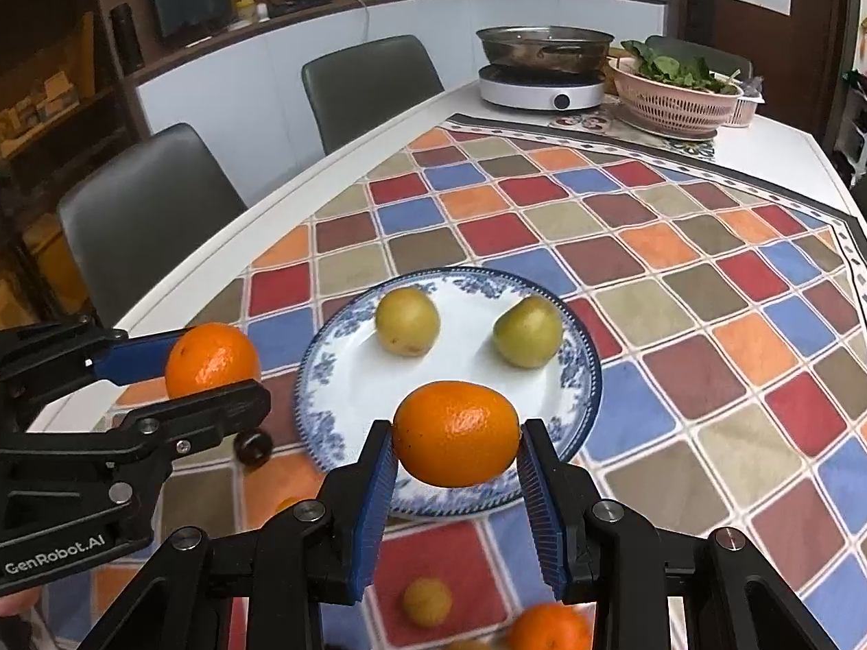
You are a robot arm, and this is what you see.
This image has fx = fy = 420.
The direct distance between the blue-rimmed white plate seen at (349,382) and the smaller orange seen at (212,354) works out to 6.9 inches.
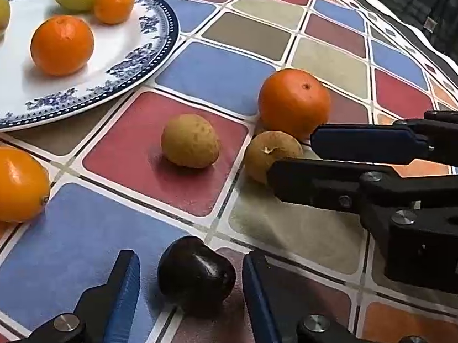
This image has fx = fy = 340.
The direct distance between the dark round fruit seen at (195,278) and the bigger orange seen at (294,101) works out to 4.1 inches.
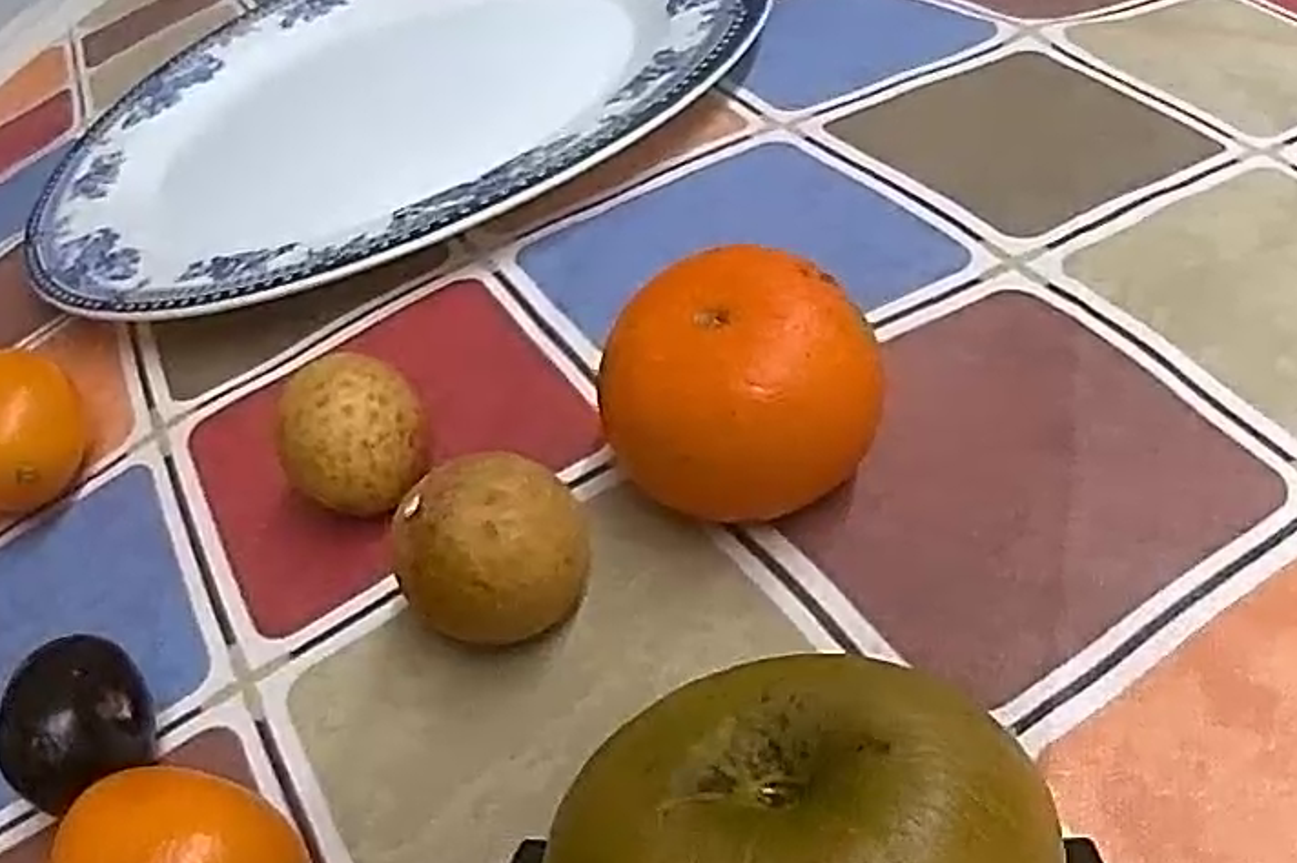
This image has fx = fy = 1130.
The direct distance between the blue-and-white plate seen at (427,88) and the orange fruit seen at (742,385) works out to 7.7 inches.
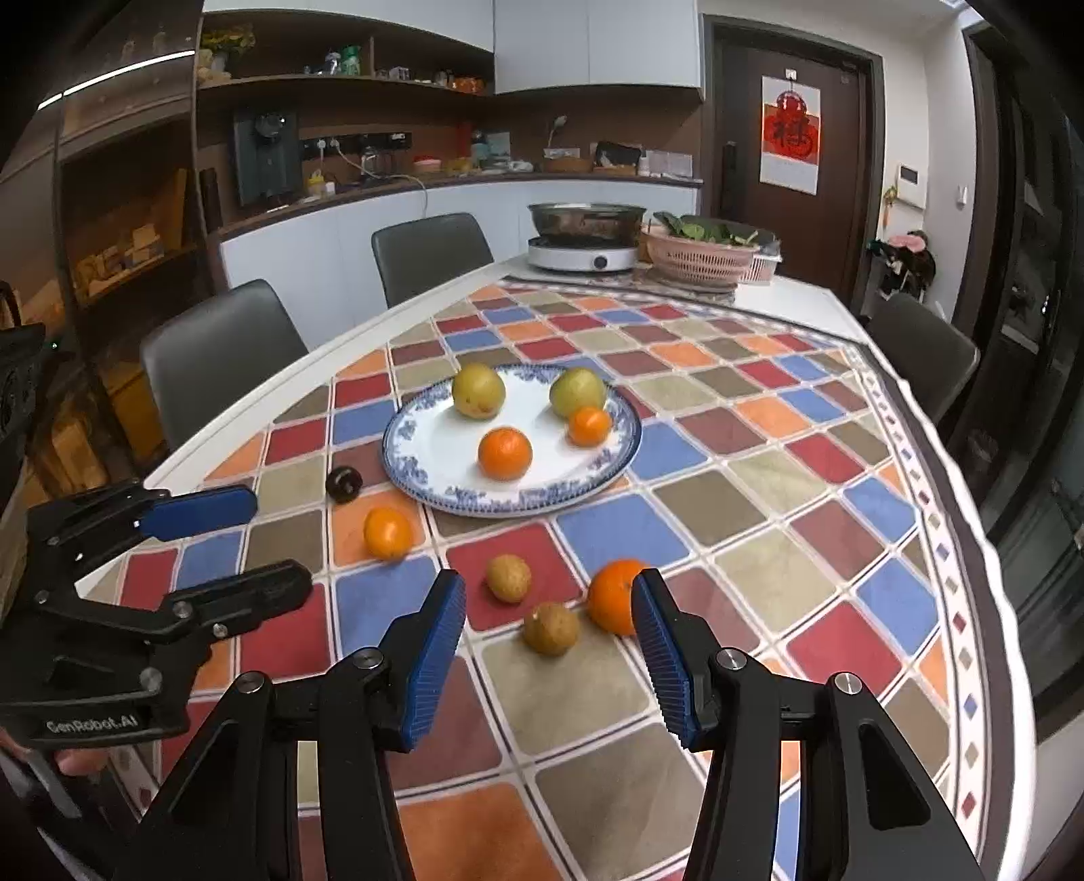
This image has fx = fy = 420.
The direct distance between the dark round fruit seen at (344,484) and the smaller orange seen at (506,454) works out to 4.9 inches.
